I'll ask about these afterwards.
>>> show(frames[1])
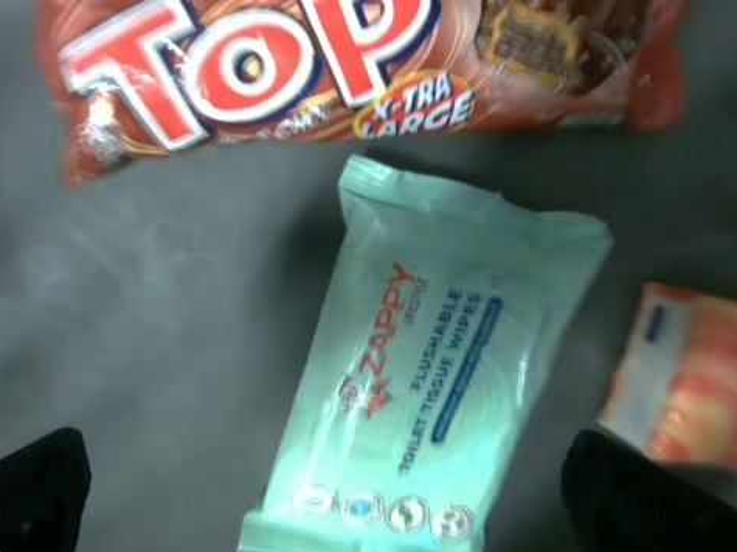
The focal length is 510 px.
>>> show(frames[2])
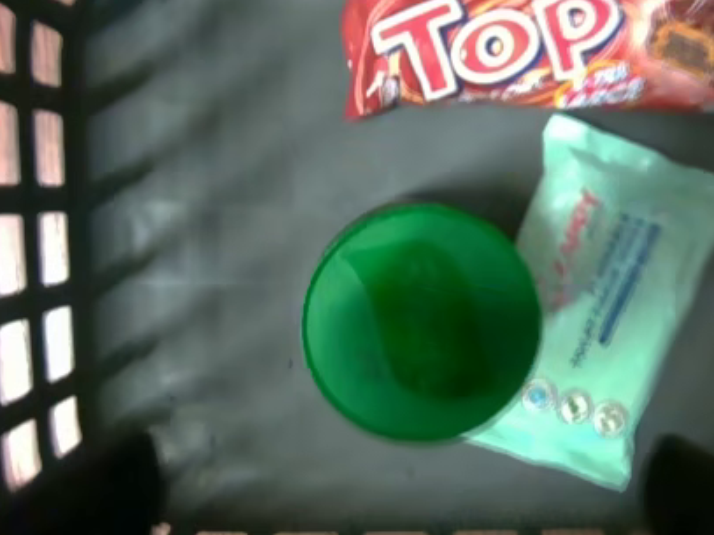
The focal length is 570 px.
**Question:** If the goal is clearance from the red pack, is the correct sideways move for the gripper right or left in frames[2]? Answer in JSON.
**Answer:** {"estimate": "left"}

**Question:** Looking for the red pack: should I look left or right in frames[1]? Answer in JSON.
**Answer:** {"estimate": "left"}

